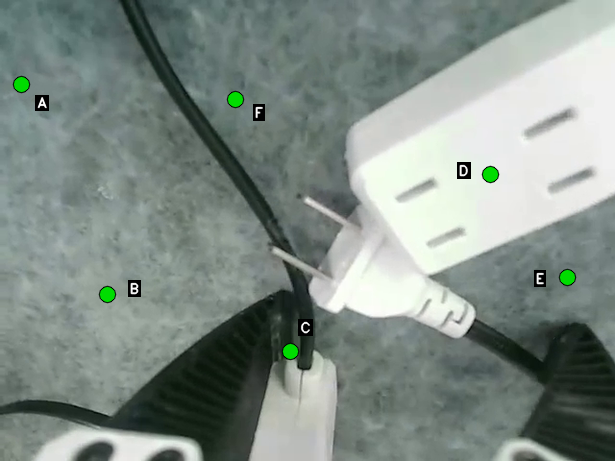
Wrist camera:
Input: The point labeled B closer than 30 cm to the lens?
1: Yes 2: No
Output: 1
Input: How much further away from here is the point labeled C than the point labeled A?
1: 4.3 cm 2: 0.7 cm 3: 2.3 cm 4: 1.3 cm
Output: 3
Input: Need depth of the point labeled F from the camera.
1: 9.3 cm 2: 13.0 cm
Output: 1
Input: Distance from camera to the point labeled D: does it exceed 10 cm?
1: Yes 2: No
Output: 2
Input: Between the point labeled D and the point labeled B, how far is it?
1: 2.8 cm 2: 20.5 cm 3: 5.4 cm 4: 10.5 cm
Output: 4
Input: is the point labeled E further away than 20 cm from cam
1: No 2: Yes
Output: 1
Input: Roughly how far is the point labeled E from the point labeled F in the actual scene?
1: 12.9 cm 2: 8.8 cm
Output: 2
